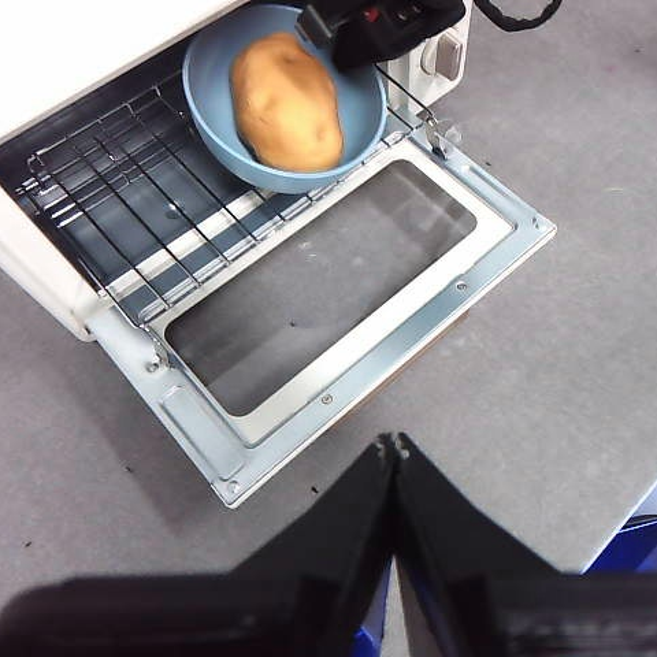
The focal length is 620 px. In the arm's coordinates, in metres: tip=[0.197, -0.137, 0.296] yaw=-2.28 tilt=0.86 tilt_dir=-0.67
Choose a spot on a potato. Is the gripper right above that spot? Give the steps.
Potato: at (286, 103)
Where the gripper would land: (414, 609)
Gap right in the picture ≈ -0.072 m
Gap up in the picture ≈ 0.278 m
Picture right, in the arm's axes = (cos(yaw), sin(yaw)) = (cos(-2.28), sin(-2.28)) = (-0.651, -0.759)
Picture up, in the arm's axes = (-sin(yaw), cos(yaw)) = (0.759, -0.651)
Move = gap right · picture right + gap up · picture up = -0.072 · (-0.651, -0.759) + 0.278 · (0.759, -0.651) = (0.258, -0.126) m
Goal = tip + move = (0.197, -0.137) + (0.258, -0.126) = (0.455, -0.263) m
Length of the move = √(0.258² + (-0.126)²) = 0.287 m
Lined up (within 0.02 m)? 0.287 ≥ 0.02, so no
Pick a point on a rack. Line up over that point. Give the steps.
Rack: at (122, 186)
Where the gripper would land: (414, 609)
Gap right in the picture ≈ -0.220 m
Gap up in the picture ≈ 0.298 m
Picture right, in the arm's axes = (cos(yaw), sin(yaw)) = (cos(-2.28), sin(-2.28)) = (-0.651, -0.759)
Picture up, in the arm's axes = (-sin(yaw), cos(yaw)) = (0.759, -0.651)
Move = gap right · picture right + gap up · picture up = -0.220 · (-0.651, -0.759) + 0.298 · (0.759, -0.651) = (0.369, -0.027) m
Goal = tip + move = (0.197, -0.137) + (0.369, -0.027) = (0.566, -0.164) m
Length of the move = √(0.369² + (-0.027)²) = 0.370 m
Lined up to begin with (within 0.02 m)? 0.370 ≥ 0.02, so no
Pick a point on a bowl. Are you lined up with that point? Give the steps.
Bowl: at (215, 99)
Where the gripper would land: (414, 609)
Gap right in the picture ≈ -0.124 m
Gap up in the picture ≈ 0.302 m
Picture right, in the arm's axes = (cos(yaw), sin(yaw)) = (cos(-2.28), sin(-2.28)) = (-0.651, -0.759)
Picture up, in the arm's axes = (-sin(yaw), cos(yaw)) = (0.759, -0.651)
Move = gap right · picture right + gap up · picture up = -0.124 · (-0.651, -0.759) + 0.302 · (0.759, -0.651) = (0.310, -0.102) m
Goal = tip + move = (0.197, -0.137) + (0.310, -0.102) = (0.507, -0.239) m
Length of the move = √(0.310² + (-0.102)²) = 0.326 m
Lined up (within 0.02 m)? 0.326 ≥ 0.02, so no
